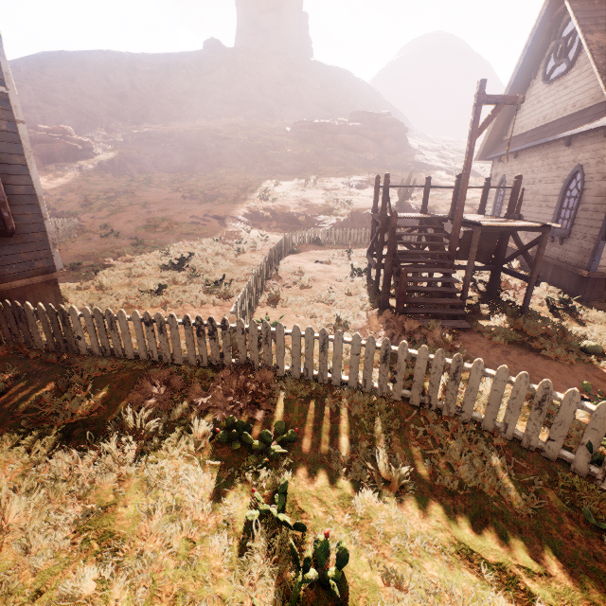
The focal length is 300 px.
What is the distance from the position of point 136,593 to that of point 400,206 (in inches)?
907

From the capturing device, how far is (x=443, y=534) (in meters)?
2.94

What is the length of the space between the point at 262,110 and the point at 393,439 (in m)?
64.0

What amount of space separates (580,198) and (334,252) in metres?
9.81

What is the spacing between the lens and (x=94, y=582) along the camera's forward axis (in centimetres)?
252

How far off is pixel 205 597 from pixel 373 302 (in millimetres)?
7642

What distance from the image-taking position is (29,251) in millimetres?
7270

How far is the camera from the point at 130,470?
3.60m

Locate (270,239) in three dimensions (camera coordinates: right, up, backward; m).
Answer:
(-2.21, 4.33, -20.52)

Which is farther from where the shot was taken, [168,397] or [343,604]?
[168,397]

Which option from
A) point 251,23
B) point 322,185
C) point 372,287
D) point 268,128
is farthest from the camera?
point 251,23

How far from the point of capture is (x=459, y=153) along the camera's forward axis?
5081 centimetres

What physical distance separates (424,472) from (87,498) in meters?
3.76

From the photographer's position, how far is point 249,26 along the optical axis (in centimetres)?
6912

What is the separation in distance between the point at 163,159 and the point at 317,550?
47237 mm

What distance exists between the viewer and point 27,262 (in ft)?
23.9

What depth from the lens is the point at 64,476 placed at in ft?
11.7

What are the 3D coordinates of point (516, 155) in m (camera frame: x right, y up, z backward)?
(9.94, 6.85, -14.10)

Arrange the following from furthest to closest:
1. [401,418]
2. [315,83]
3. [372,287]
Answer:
1. [315,83]
2. [372,287]
3. [401,418]

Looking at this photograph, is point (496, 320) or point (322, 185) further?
point (322, 185)

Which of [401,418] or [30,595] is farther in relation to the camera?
[401,418]

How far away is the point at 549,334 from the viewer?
23.4ft

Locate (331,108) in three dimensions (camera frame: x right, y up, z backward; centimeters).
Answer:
(575, 3871, -6028)
